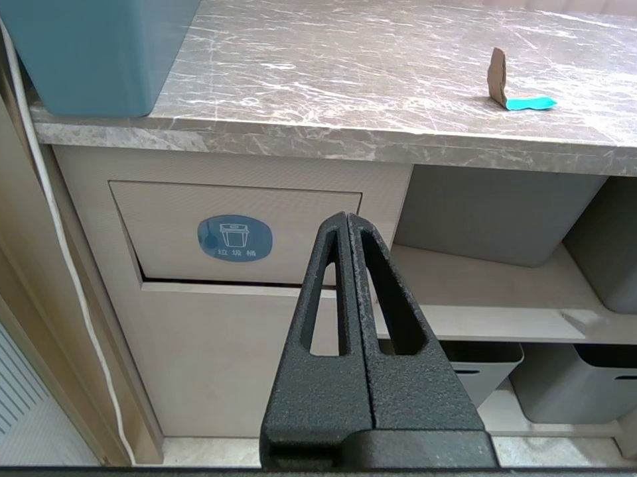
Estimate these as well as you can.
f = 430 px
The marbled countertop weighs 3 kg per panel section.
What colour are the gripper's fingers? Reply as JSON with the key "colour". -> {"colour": "black"}
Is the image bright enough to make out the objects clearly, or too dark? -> Bright enough
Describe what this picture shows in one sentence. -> A black gripper points toward a marbled countertop with a small brown and turquoise item on it, above a pale cabinet with a trash flap and shelves holding grey bins.
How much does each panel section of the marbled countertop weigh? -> 3 kg
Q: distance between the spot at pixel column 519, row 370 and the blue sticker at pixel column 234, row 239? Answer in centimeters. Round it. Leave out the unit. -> 89
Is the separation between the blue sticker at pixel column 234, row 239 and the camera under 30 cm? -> no
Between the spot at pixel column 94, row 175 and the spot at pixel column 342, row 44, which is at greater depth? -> spot at pixel column 342, row 44
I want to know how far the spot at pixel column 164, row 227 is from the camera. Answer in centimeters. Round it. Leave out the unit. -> 57
